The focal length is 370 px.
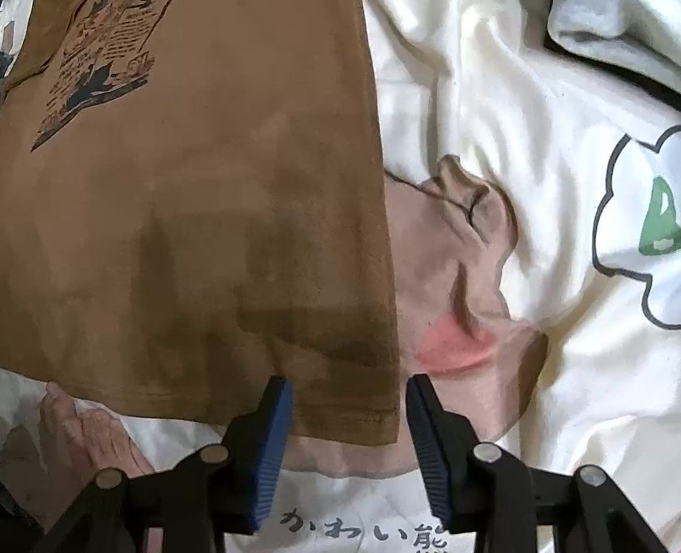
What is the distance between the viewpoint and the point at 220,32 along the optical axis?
0.215m

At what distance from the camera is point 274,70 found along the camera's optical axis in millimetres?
198

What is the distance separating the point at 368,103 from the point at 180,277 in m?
0.146

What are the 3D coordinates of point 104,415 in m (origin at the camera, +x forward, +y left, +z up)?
(0.218, 0.178, -0.102)

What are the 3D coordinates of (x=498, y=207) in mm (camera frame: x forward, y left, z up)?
(162, -75, 33)

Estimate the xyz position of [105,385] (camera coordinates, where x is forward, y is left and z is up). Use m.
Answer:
(0.217, 0.171, -0.077)

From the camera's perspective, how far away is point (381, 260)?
0.175 metres

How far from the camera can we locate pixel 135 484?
0.062 m

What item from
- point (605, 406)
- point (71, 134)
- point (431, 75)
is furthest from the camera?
point (71, 134)

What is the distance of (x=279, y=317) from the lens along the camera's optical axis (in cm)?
18.6

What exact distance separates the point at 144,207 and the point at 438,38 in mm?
211

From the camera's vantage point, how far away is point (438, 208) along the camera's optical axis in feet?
0.559

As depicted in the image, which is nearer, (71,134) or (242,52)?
(242,52)

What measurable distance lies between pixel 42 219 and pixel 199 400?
0.800 ft

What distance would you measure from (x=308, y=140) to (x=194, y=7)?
0.627 ft

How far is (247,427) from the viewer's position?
84mm

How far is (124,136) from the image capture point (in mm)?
231

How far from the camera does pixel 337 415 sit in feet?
0.571

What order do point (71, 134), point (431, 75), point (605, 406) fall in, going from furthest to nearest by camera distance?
point (71, 134), point (431, 75), point (605, 406)

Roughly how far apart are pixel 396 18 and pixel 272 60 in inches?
3.20

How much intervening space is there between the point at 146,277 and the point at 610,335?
0.852 feet

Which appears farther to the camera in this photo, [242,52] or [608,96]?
[242,52]

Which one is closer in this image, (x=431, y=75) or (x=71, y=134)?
(x=431, y=75)
